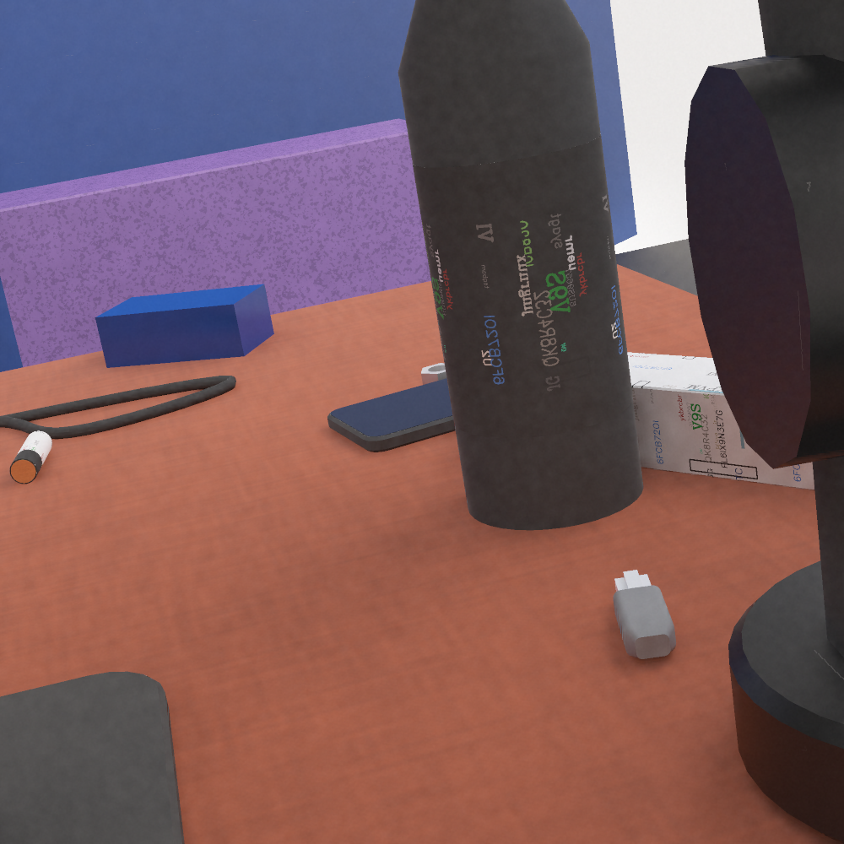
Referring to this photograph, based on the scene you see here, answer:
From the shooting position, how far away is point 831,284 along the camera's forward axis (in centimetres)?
30.7

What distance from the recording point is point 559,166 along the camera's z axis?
552 mm

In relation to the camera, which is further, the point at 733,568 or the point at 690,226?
the point at 733,568

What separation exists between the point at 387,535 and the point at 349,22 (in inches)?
160.57

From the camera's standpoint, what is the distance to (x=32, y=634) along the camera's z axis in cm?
57.4

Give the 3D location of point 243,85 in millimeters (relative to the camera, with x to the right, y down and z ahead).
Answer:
(-508, -957, 4142)

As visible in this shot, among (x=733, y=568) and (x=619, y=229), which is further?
(x=619, y=229)

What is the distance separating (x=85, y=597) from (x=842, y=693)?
0.340m

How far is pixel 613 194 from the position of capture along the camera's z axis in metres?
5.769

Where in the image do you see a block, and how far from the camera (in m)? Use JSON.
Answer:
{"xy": [186, 326], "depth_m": 0.965}

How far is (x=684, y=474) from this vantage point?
24.67 inches

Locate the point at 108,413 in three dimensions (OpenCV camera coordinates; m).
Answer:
(-0.189, -0.005, 0.876)

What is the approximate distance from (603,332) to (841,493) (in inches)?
8.86

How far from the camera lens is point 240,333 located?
95.8 centimetres

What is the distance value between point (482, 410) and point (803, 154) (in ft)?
0.941

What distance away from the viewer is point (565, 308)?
0.566 metres

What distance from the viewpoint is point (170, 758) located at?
0.444 meters
